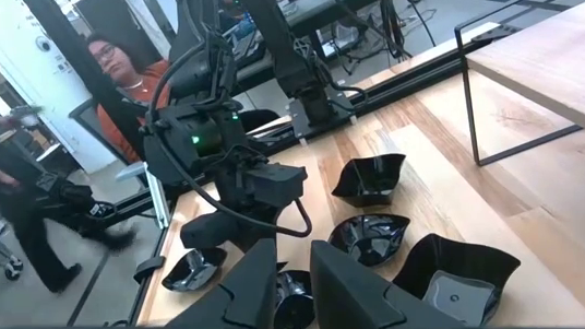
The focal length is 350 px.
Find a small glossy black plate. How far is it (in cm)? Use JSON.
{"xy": [199, 263], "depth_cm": 53.0}
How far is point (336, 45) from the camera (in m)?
3.420
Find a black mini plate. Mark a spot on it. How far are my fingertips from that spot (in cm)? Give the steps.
Where the fingertips would meet: pixel (292, 255), depth ≈ 10.9 cm
Black mini plate: pixel (369, 179), depth ≈ 50.9 cm
Forward = object depth - fingertip depth = 50.9 - 10.9 = 40.0 cm
Right of the fingertips ≈ 14.9 cm
Down from the fingertips ≈ -4.1 cm
Straight-line distance = sqrt(forward^2 + right^2 + down^2) = sqrt(40.0^2 + 14.9^2 + (-4.1)^2) = 42.9 cm
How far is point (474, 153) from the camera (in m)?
0.464
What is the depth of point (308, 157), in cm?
68.6
